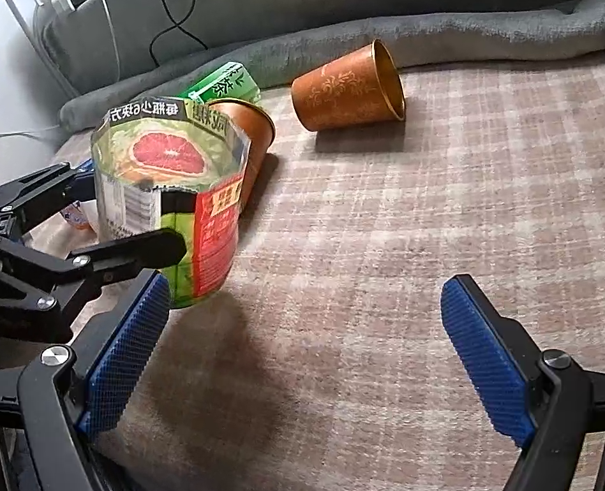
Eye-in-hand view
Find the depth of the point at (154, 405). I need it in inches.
9.1 inches.

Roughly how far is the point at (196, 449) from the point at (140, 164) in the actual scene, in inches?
6.4 inches.

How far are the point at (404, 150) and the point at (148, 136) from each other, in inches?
7.9 inches.

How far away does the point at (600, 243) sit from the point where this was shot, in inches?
7.3 inches.

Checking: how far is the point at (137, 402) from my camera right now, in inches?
9.3 inches.

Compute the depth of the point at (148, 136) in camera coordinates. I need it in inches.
6.8 inches.

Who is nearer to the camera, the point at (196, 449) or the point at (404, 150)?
The point at (196, 449).

